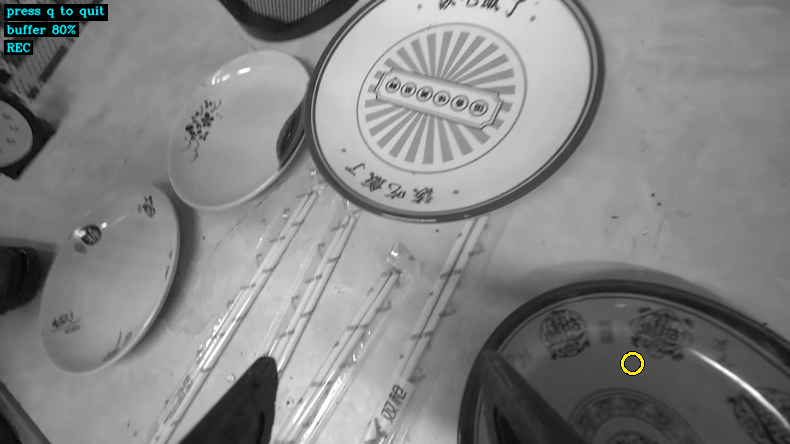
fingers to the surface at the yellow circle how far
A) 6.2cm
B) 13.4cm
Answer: B
